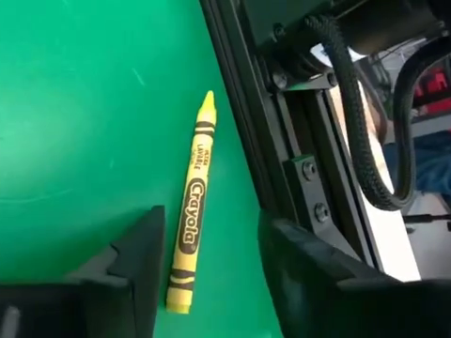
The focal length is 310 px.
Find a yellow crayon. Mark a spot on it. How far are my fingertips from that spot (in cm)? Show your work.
Where the fingertips would meet: at (213, 222), depth ≈ 10.9 cm
Yellow crayon: at (191, 222), depth ≈ 12.5 cm
Forward = object depth - fingertip depth = 12.5 - 10.9 = 1.6 cm
Right of the fingertips ≈ -0.8 cm
Down from the fingertips ≈ 0.3 cm
Distance = √(forward² + right² + down²) = √(1.6² + (-0.8)² + 0.3²) = 1.8 cm
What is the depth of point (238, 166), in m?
0.16
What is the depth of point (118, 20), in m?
0.13
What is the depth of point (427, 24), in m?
0.11
